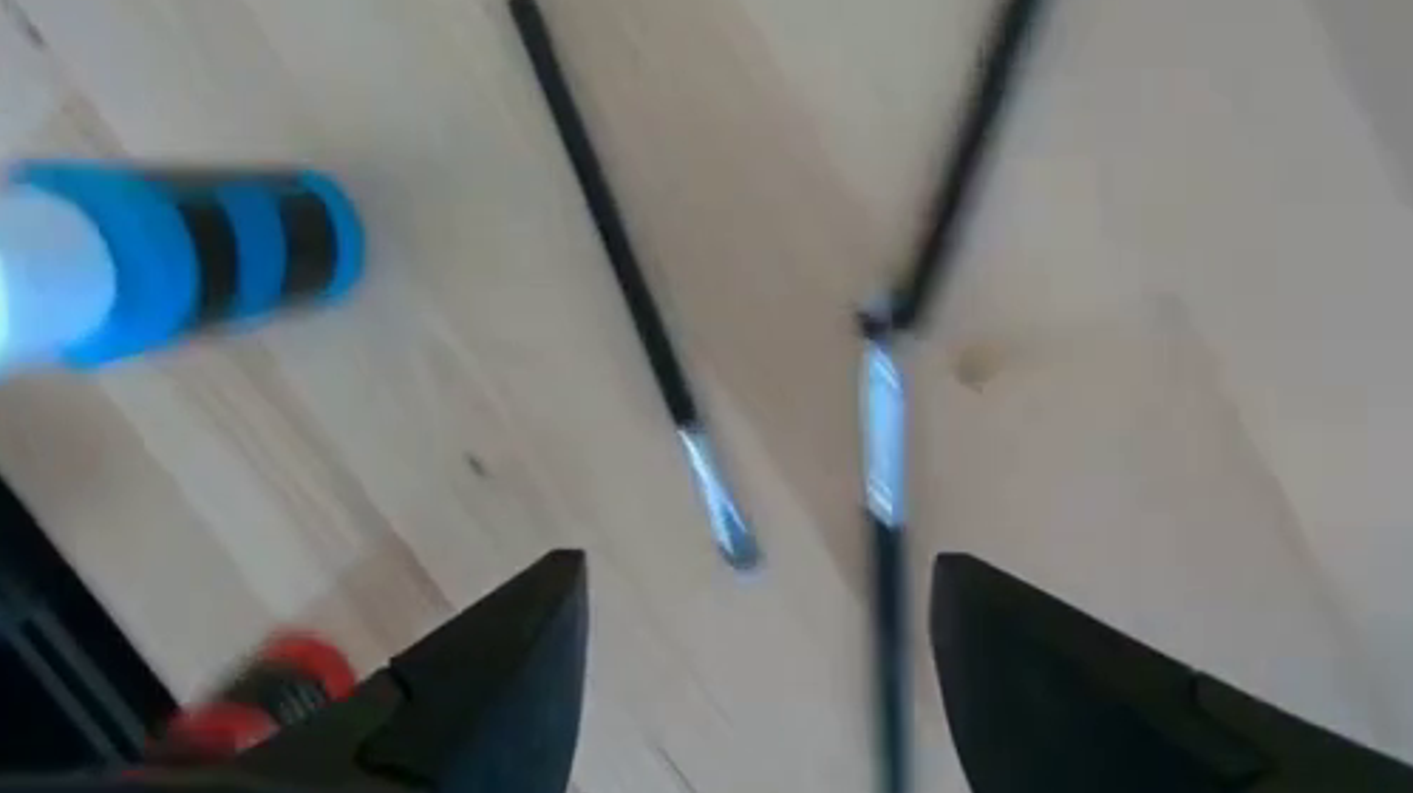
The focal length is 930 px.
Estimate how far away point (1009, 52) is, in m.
0.186
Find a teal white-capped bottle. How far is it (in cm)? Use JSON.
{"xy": [60, 267], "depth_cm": 13.5}
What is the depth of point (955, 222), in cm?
19.8
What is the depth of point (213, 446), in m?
0.241
